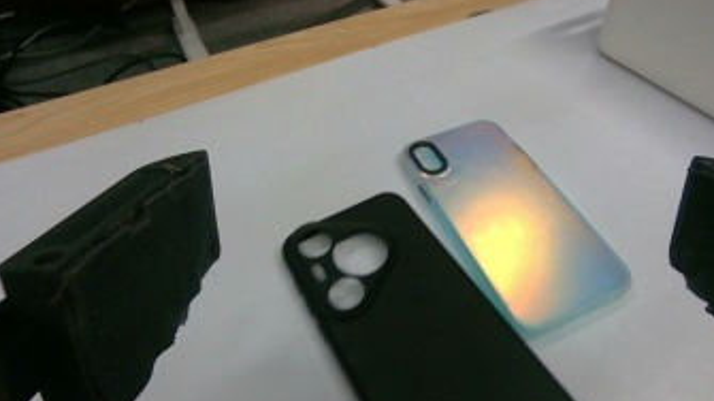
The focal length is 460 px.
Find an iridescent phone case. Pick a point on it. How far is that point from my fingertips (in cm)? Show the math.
Where the fingertips would meet: pixel (440, 184), depth ≈ 11.4 cm
Iridescent phone case: pixel (542, 265), depth ≈ 25.4 cm
Forward = object depth - fingertip depth = 25.4 - 11.4 = 14.0 cm
Right of the fingertips ≈ 6.8 cm
Down from the fingertips ≈ 5.4 cm
Total distance = √(forward² + right² + down²) = √(14.0² + 6.8² + 5.4²) = 16.5 cm
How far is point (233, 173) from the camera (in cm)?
30.0
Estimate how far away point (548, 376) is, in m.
0.201
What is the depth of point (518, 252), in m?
0.259
